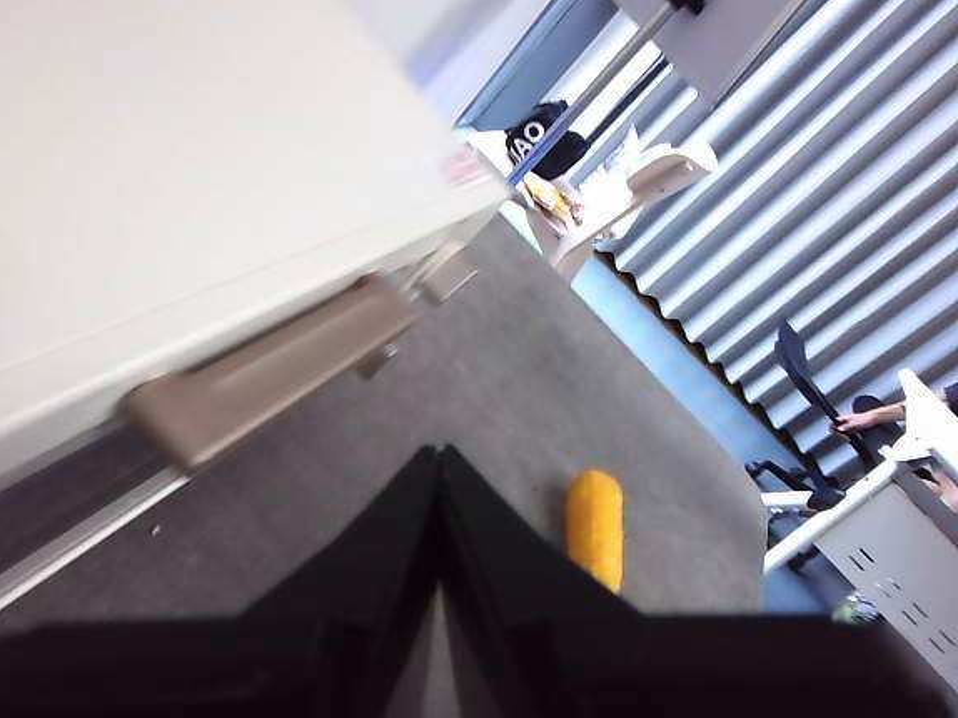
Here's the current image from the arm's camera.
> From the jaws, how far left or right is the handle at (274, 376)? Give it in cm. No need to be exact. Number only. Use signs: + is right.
-5
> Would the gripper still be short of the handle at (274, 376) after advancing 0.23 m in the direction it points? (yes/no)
No
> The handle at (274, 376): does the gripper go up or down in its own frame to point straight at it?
down
